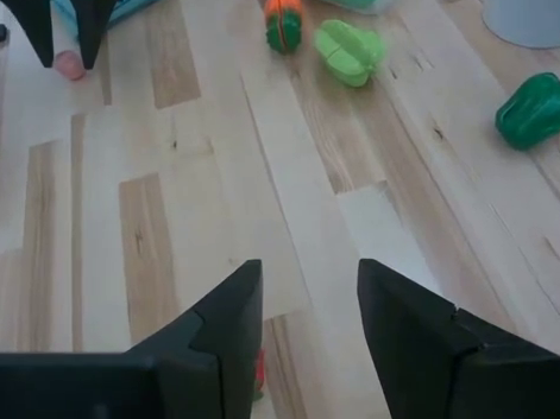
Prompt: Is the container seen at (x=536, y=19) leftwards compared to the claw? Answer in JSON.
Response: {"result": false}

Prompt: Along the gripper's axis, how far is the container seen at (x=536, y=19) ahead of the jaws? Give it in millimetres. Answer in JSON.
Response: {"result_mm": 275}

